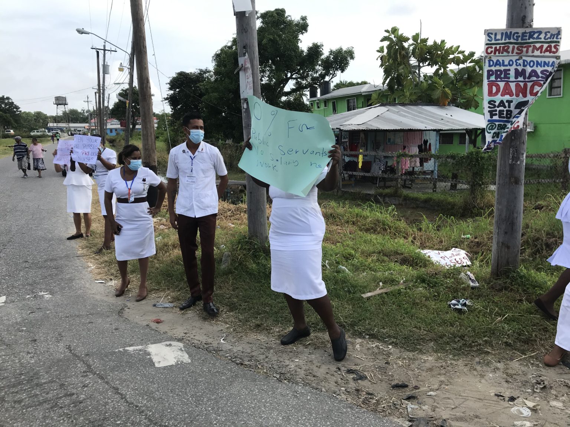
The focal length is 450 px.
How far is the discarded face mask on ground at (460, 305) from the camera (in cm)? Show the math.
Edges: (447, 304), (472, 304)
True span ≈ 23.7 cm
Apparent span = 472 - 447 = 25 px
Depth = focal length · true span / apparent span = 450 · 23.7 / 25 = 426.6 cm
